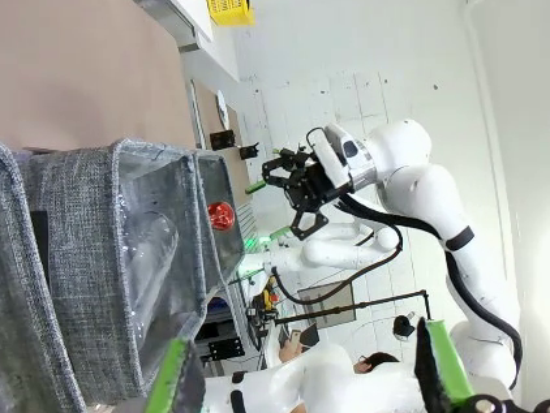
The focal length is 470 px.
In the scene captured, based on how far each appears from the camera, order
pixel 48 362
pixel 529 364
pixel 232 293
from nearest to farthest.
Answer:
pixel 48 362
pixel 232 293
pixel 529 364

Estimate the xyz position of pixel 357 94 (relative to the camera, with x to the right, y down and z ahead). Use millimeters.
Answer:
(595, -814, 3331)

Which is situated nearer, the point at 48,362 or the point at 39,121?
the point at 48,362

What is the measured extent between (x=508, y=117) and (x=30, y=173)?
10.523 feet

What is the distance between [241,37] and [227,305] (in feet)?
7.013

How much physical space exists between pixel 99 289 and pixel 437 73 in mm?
3391

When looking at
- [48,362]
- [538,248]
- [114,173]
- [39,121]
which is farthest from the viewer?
[538,248]

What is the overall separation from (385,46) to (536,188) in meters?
1.467

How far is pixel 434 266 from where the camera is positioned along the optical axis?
329.0 cm

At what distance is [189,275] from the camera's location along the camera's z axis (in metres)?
0.611

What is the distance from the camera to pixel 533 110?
2582 millimetres

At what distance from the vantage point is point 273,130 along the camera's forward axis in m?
3.387

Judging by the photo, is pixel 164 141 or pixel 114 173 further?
pixel 164 141

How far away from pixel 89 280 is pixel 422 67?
11.034 ft

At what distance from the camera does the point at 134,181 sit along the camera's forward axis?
1.924ft

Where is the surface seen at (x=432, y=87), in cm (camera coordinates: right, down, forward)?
(115.3, -88.3, 329.3)

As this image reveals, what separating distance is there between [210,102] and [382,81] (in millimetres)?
1655

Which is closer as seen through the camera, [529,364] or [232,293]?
[232,293]

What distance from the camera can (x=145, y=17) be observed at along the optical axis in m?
0.836

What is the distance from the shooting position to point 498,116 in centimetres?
309.8

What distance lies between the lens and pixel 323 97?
3.345m

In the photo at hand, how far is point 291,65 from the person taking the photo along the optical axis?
3.315 metres

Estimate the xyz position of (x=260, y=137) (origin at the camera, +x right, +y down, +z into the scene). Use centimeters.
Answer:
(-10.9, -49.9, 339.5)
